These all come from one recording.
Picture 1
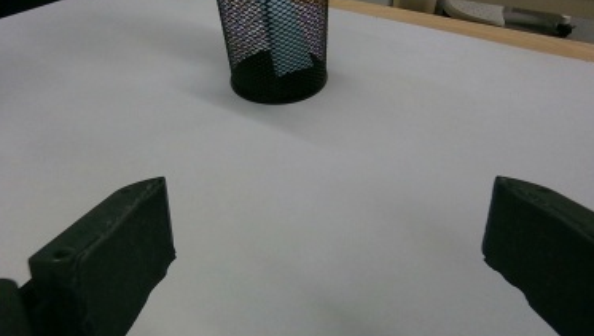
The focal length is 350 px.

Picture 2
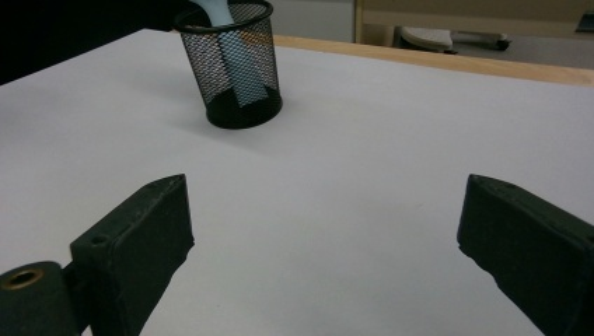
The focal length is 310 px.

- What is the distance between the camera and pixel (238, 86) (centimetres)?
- 27.5 cm
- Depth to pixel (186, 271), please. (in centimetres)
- 18.8 cm
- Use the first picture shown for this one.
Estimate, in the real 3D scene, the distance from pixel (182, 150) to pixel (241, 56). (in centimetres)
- 8.2 cm
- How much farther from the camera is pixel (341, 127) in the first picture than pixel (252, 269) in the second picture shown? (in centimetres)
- 6.2 cm
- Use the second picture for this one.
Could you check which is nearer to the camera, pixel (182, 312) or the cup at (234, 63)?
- pixel (182, 312)
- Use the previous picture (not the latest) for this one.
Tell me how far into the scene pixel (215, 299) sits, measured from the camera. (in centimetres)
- 15.9 cm
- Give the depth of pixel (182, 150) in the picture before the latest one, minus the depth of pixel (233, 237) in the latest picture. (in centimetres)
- 3.2 cm
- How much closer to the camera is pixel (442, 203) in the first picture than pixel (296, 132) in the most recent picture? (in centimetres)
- 9.3 cm
